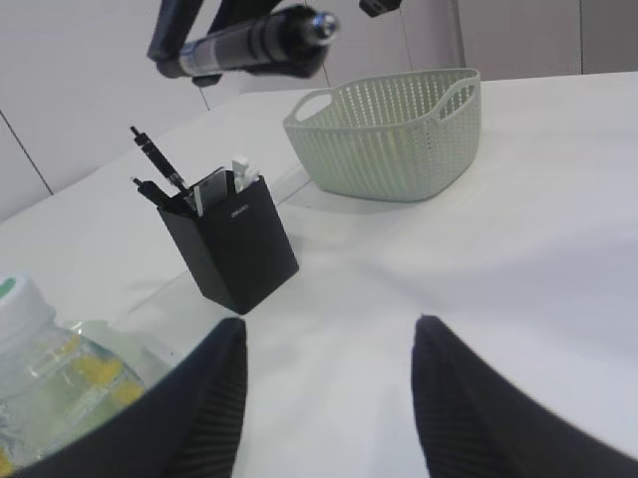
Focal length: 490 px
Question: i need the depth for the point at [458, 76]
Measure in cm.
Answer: ~55.8 centimeters.

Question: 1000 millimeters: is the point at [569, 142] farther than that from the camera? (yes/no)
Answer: No.

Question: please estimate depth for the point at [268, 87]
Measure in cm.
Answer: ~131.9 centimeters.

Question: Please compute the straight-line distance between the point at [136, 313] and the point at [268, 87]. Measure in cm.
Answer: ~93.5 centimeters.

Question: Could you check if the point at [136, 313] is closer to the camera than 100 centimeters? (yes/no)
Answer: Yes.

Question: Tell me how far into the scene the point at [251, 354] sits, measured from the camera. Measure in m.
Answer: ~0.393 meters.

